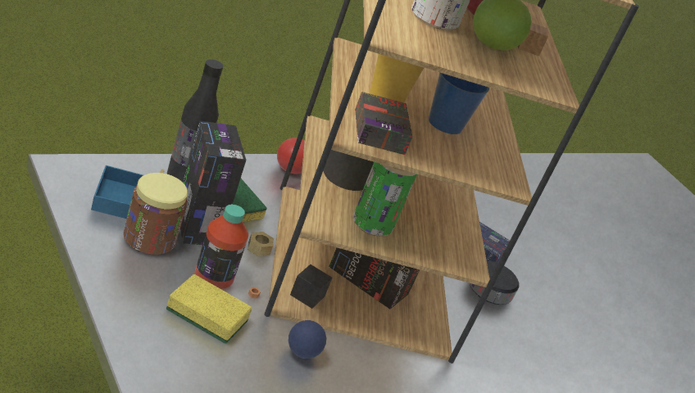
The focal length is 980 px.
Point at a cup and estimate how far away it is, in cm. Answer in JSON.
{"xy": [455, 103], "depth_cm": 144.9}
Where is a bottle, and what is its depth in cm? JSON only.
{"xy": [223, 248], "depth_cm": 148.2}
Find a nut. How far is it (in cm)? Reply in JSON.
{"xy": [261, 244], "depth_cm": 162.0}
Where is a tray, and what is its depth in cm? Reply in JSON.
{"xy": [115, 191], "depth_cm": 163.9}
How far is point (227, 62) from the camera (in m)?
3.567
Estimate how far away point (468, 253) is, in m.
1.527
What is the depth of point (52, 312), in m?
2.277
